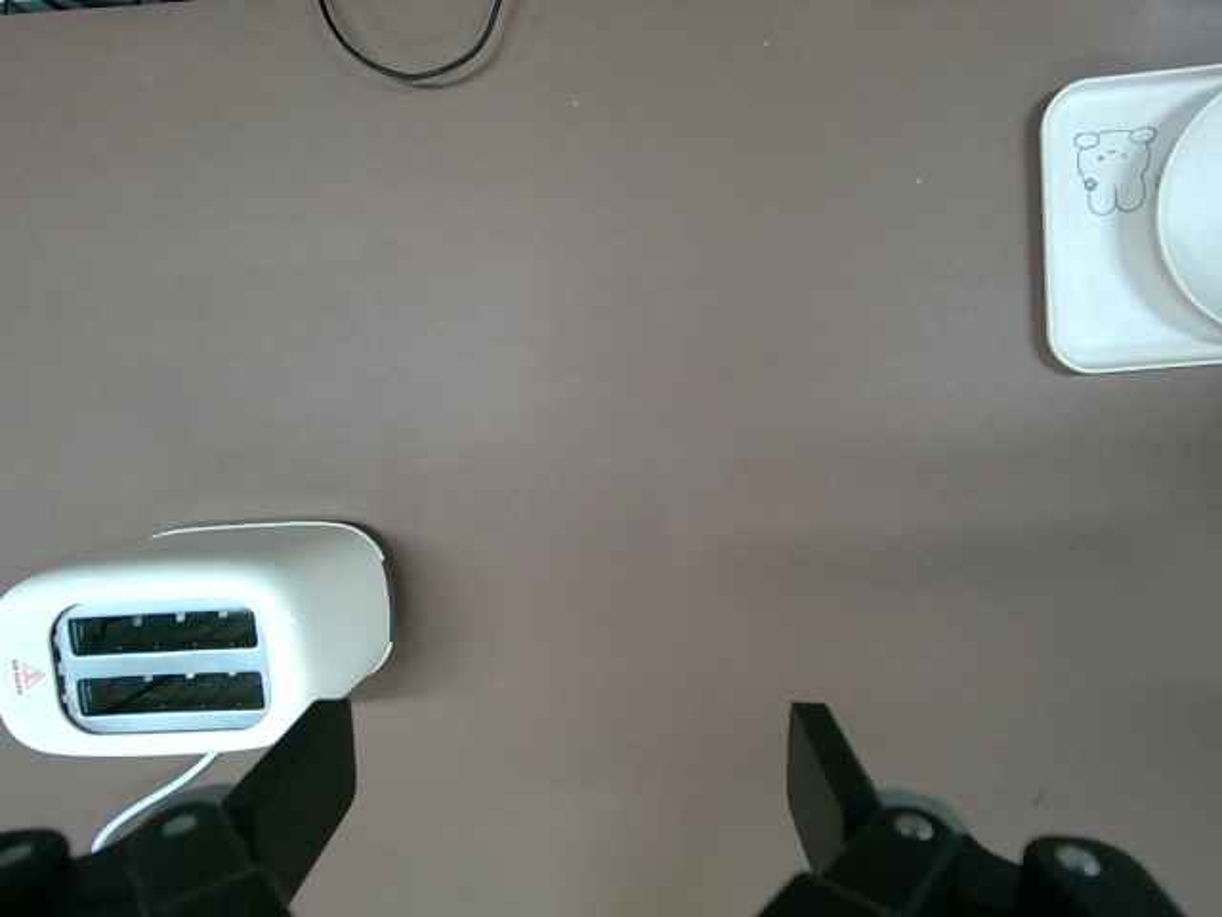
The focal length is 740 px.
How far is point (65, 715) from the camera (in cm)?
49.2
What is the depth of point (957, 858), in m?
0.099
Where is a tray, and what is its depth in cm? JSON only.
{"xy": [1121, 316], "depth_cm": 57.4}
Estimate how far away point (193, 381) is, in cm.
62.2
